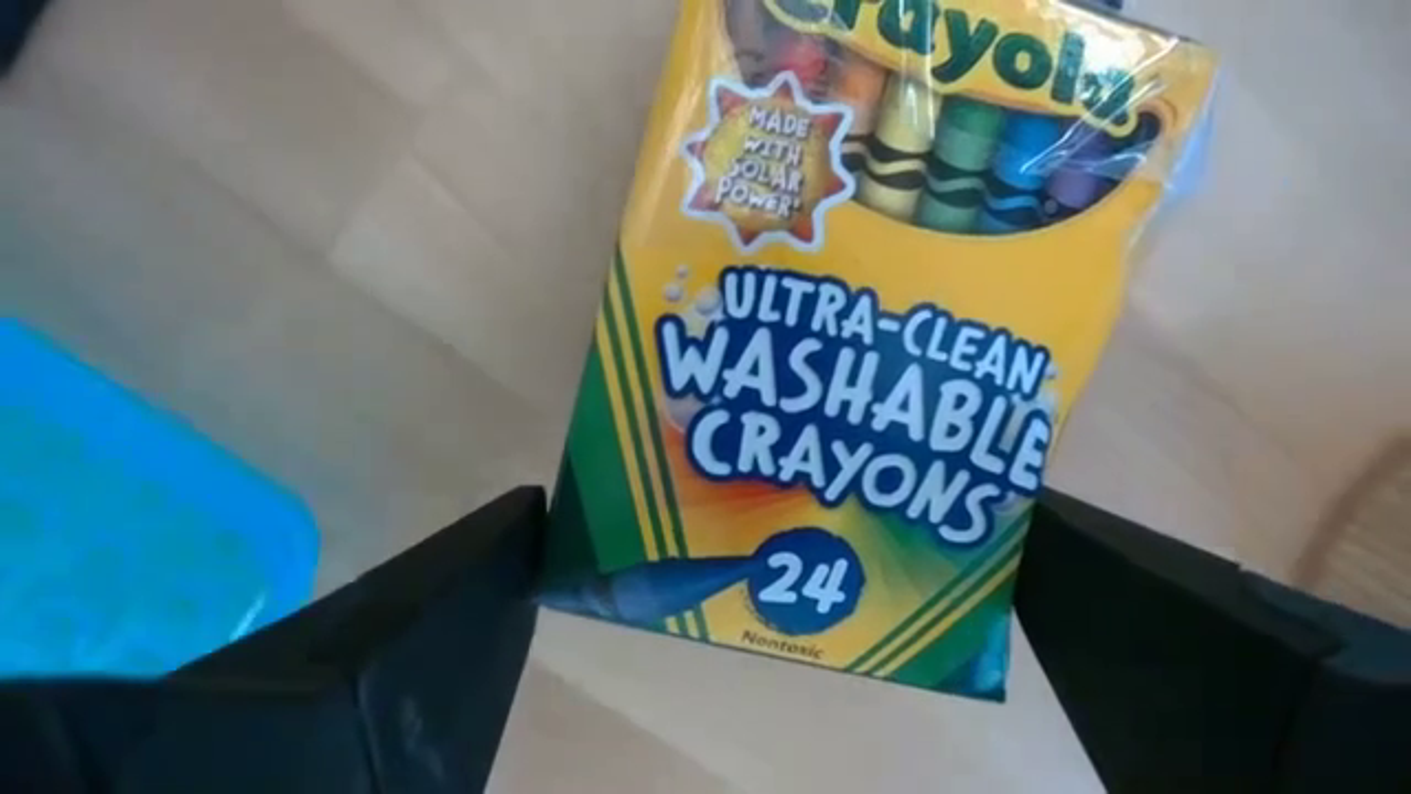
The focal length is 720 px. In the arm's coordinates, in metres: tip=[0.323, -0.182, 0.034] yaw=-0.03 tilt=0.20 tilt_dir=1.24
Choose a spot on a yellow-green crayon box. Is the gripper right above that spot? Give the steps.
Yellow-green crayon box: pixel (882, 378)
Going straight down, the gripper lands at: (770, 518)
Gap right in the image ≈ 0.011 m
Gap up in the image ≈ 0.023 m
Image right, in the arm's axes = (cos(yaw), sin(yaw)) = (cos(-0.03), sin(-0.03)) = (1.000, -0.030)
Image up, in the arm's axes = (-sin(yaw), cos(yaw)) = (0.030, 1.000)
Move = gap right · image right + gap up · image up = 0.011 · (1.000, -0.030) + 0.023 · (0.030, 1.000) = (0.012, 0.023) m
Goal = tip + move = (0.323, -0.182) + (0.012, 0.023) = (0.335, -0.159) m
Length of the move = √(0.012² + 0.023²) = 0.026 m
Lined up (within 0.02 m)? 0.026 ≥ 0.02, so no
